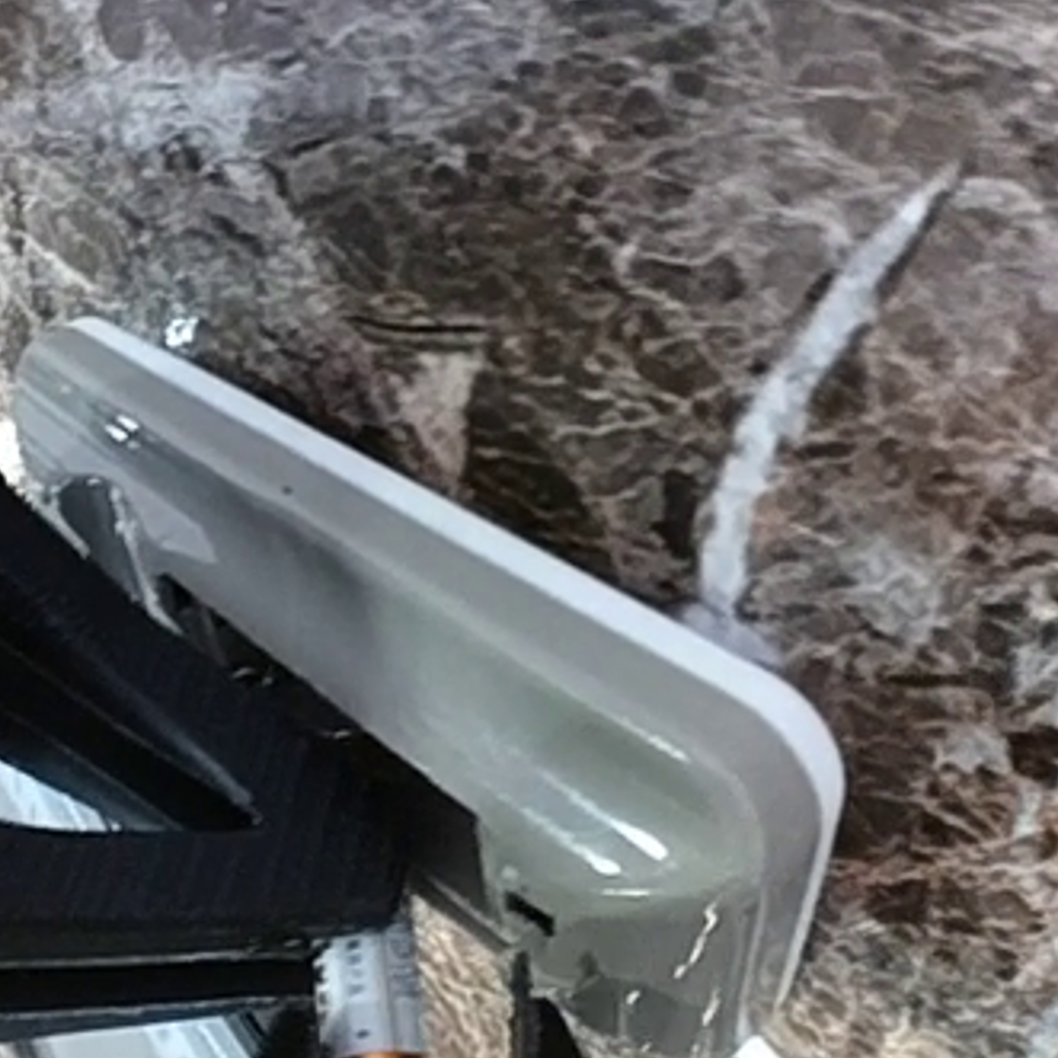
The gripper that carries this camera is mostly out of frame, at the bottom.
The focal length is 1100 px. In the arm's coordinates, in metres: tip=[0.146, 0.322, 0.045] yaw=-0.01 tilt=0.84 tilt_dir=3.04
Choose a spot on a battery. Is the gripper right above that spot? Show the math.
Battery: at (369, 982)
Going straight down, the gripper lands at: (528, 970)
Gap right in the image ≈ -0.006 m
Gap up in the image ≈ 0.005 m
Image right, in the arm's axes = (cos(yaw), sin(yaw)) = (cos(-0.01), sin(-0.01)) = (1.000, -0.010)
Image up, in the arm's axes = (-sin(yaw), cos(yaw)) = (0.010, 1.000)
Move = gap right × image right + gap up × image up = -0.006 × (1.000, -0.010) + 0.005 × (0.010, 1.000) = (-0.006, 0.005) m
New position = tip + move = (0.146, 0.322) + (-0.006, 0.005) = (0.140, 0.327) m
Distance to move = √((-0.006)² + 0.005²) = 0.008 m
Lined up (within 0.02 m)? 0.008 < 0.02, so yes
